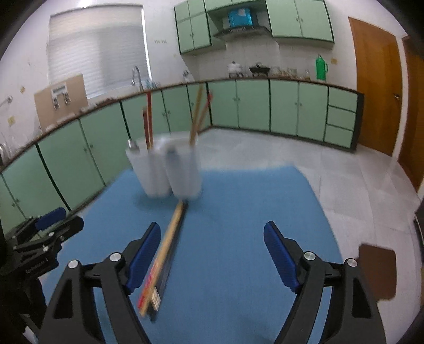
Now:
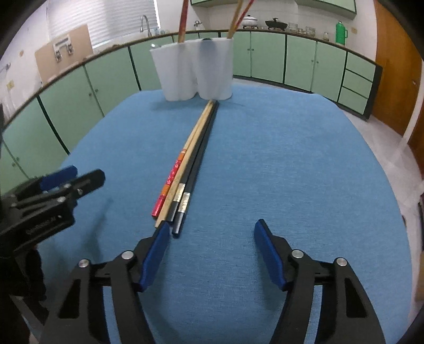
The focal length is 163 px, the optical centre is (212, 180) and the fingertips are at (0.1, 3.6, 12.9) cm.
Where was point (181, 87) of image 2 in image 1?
[157, 187]
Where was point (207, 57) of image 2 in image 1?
[174, 164]
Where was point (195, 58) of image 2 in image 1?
[165, 166]
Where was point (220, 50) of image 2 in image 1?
[185, 159]
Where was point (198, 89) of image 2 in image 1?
[172, 189]
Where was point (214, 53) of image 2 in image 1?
[180, 162]
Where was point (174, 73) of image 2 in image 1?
[149, 177]
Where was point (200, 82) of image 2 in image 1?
[171, 184]
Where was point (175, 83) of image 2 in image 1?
[151, 183]
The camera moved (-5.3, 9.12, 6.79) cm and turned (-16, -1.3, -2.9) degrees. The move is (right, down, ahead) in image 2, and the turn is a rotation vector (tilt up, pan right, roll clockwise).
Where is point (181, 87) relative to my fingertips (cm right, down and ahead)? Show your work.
Same point in image 1: (157, 187)
Lens distortion: too large to triangulate
Depth by eye ≈ 27.4 cm
Right of the camera ≈ -6.0 cm
Down from the camera ≈ -17.8 cm
From the fingertips = (right, down, depth) - fingertips = (-6.0, -17.8, 27.4) - (0.1, 3.6, 12.9) = (-6.1, -21.4, 14.5) cm
Between the fingers? no
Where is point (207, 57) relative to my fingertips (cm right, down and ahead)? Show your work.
Same point in image 1: (174, 164)
Lens distortion: too large to triangulate
Depth by eye ≈ 21.2 cm
Right of the camera ≈ -0.8 cm
Down from the camera ≈ -20.2 cm
From the fingertips = (right, down, depth) - fingertips = (-0.8, -20.2, 21.2) - (0.1, 3.6, 12.9) = (-0.9, -23.8, 8.3) cm
Between the fingers? no
